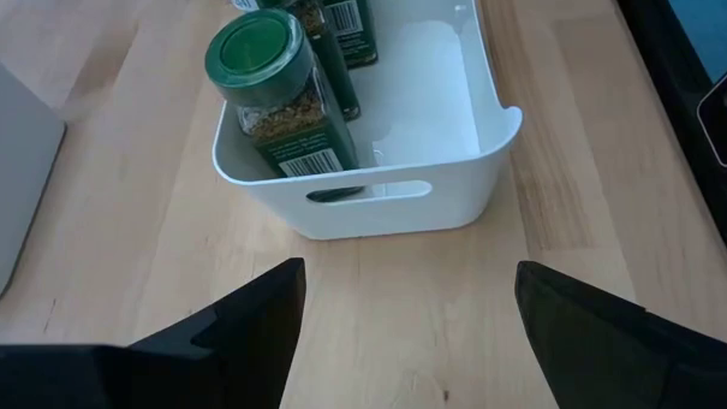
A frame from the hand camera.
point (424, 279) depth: 8.5in
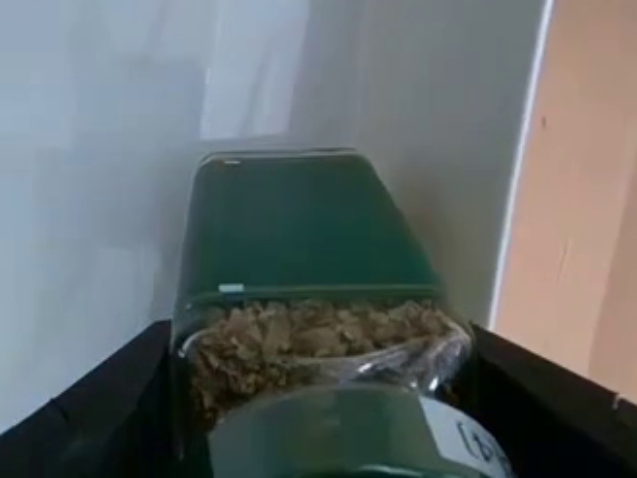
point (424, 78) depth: 7.4in
